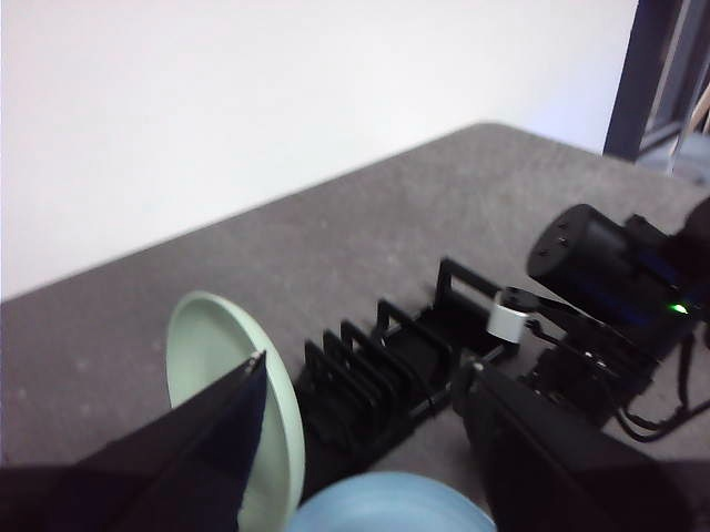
1. How far does the surface at (118, 432) lie from the point of view of this shot?
Approx. 52.9 cm
2. Between the surface at (23, 152) and the surface at (474, 17), which is nearer the lens?
The surface at (23, 152)
3. Please give distance of the surface at (657, 331) from the surface at (23, 152).
Approx. 73.6 cm
4. Please report the distance between the lens and the surface at (350, 174).
Approx. 97.3 cm
5. What distance is the surface at (638, 355) from the camera at?
Approx. 36.2 cm
6. Which one is closer up, the surface at (166, 313) or the surface at (657, 331)?
The surface at (657, 331)
